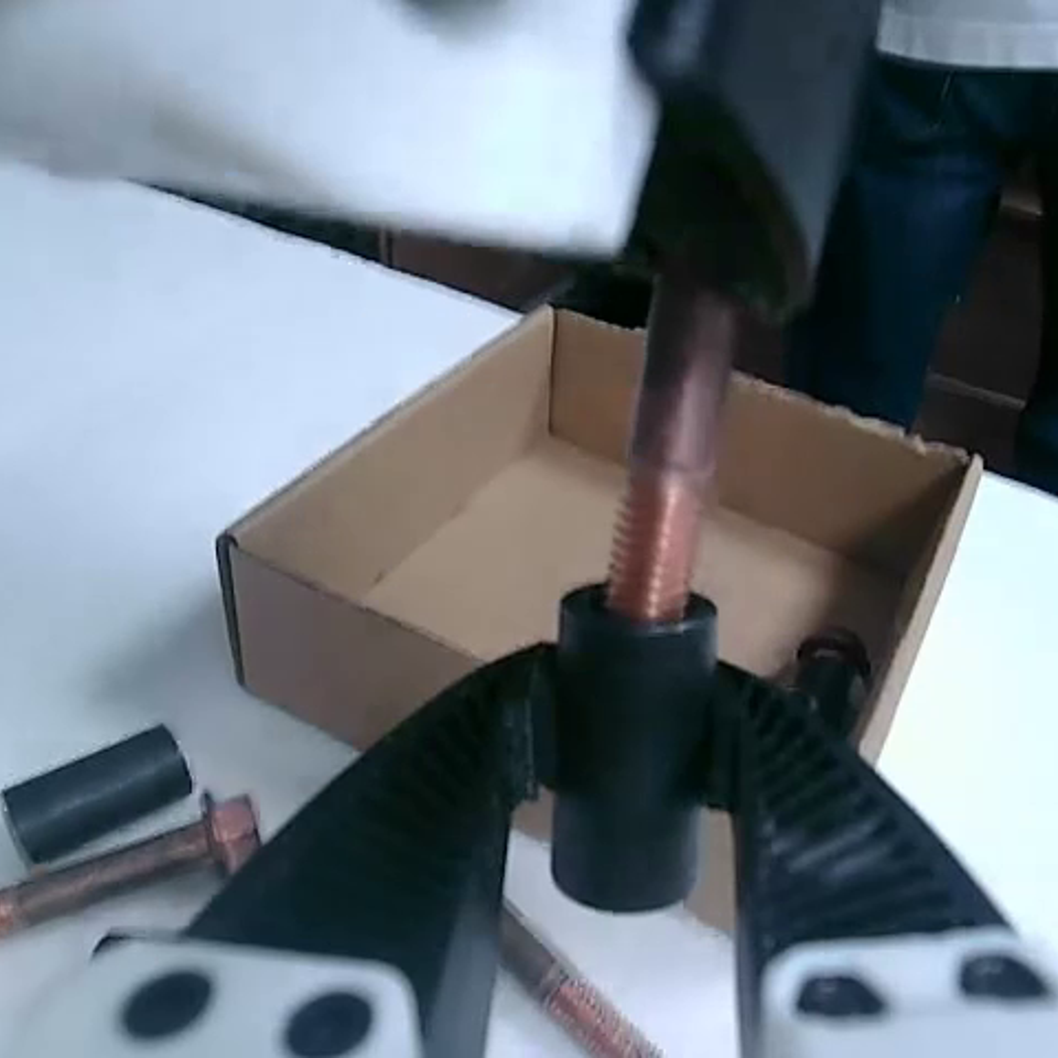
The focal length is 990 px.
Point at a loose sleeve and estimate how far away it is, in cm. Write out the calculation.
Position in the image: (95, 790)
Endpoints: (81, 759), (113, 832)
Size in pixels = √((113 − 81)² + (832 − 759)²) = 80 px
Real size ≈ 1.8 cm
Distance from the camera = focal length × real size / size in pixels = 990 × 1.8 / 80 = 22.3 cm
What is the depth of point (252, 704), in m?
0.27
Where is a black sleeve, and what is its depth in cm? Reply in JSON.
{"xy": [629, 772], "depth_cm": 12.4}
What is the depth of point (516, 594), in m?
0.31
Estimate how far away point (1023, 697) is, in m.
0.31
